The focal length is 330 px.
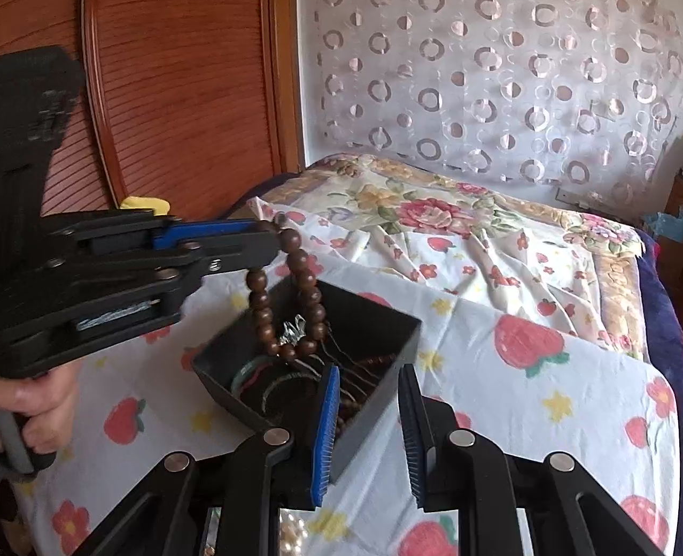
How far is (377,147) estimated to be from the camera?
2.057m

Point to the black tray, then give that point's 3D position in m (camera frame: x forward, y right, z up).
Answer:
(371, 403), at (0.195, 0.018, -0.078)

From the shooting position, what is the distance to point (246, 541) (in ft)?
0.150

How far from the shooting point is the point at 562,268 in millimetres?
794

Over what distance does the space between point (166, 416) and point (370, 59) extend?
210.4 cm

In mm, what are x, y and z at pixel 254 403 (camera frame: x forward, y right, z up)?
(242, -71, -98)

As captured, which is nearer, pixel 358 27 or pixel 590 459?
pixel 590 459

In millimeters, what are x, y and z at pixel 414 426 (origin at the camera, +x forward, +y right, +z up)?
(83, 20, -41)

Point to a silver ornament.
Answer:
(293, 331)

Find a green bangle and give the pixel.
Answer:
(248, 371)

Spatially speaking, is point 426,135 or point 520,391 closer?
point 520,391

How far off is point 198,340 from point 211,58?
980mm

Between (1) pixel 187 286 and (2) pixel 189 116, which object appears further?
(2) pixel 189 116

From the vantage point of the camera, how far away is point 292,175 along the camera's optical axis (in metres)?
1.305

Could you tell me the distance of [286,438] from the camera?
0.248 ft

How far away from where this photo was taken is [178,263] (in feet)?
0.389

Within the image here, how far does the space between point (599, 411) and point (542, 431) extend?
0.068 m

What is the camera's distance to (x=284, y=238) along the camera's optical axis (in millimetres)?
171

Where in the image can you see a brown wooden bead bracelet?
(290, 302)

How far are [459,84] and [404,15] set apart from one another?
54.1 centimetres

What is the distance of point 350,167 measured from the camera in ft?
4.160
